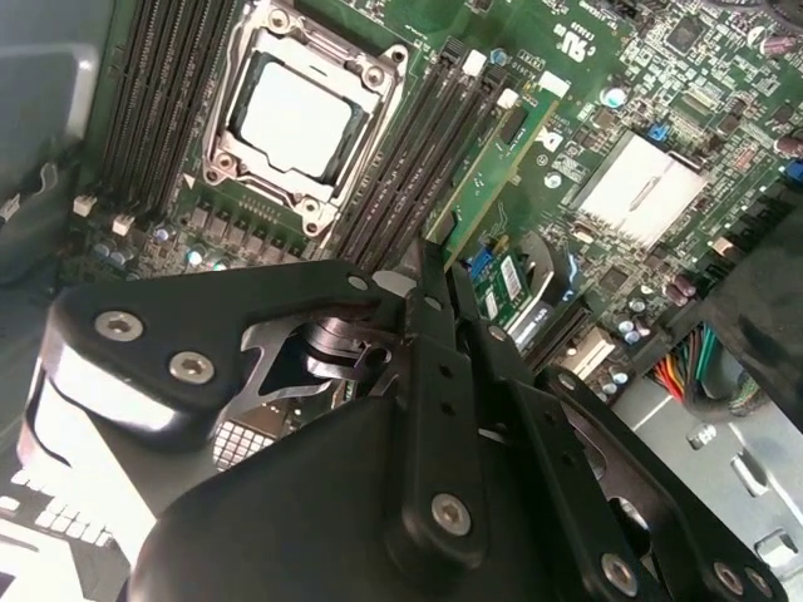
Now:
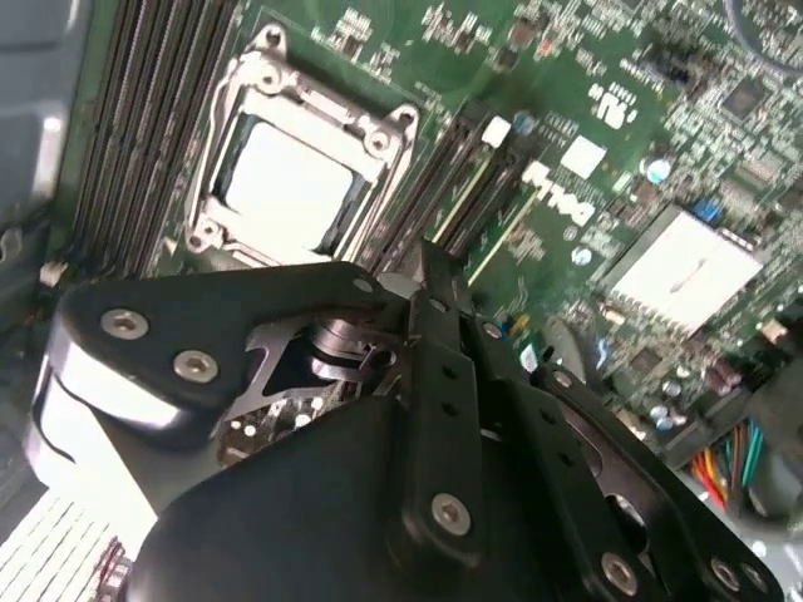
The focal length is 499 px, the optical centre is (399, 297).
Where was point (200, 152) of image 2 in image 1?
[217, 91]
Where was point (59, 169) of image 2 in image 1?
[90, 110]
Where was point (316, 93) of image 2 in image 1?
[319, 35]
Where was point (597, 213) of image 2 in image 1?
[565, 141]
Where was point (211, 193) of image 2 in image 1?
[227, 129]
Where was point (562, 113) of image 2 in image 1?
[532, 50]
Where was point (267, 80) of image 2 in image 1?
[277, 23]
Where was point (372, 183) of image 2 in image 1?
[368, 116]
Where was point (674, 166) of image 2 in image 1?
[629, 95]
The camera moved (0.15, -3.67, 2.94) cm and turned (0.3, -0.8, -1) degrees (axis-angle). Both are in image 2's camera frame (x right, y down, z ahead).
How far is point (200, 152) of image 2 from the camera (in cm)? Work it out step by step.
In image 1: (217, 91)
Lens distortion: small
Corrected for the turn = (217, 91) rotated by (-0.3, 0.8, 1) degrees = (229, 92)
Parallax in y = 92 − 152 = -60 px
Pixels from centre = 92 − 297 = -205 px
Depth = (focal length × move down − pixels from centre × move ahead) ÷ parallax = (499 × (-3.67) − (-205) × 2.94) ÷ (-60) = (-1831.33 − (-602.7)) ÷ (-60) = -1228.63 ÷ (-60) = 20.5 cm
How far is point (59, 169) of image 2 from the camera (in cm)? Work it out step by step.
In image 1: (90, 110)
Lens distortion: small
Corrected for the turn = (90, 110) rotated by (-0.3, 0.8, 1) degrees = (103, 109)
Parallax in y = 109 − 169 = -60 px
Pixels from centre = 109 − 297 = -188 px
Depth = (focal length × move down − pixels from centre × move ahead) ÷ parallax = (499 × (-3.67) − (-188) × 2.94) ÷ (-60) = (-1831.33 − (-552.72)) ÷ (-60) = -1278.61 ÷ (-60) = 21.3 cm
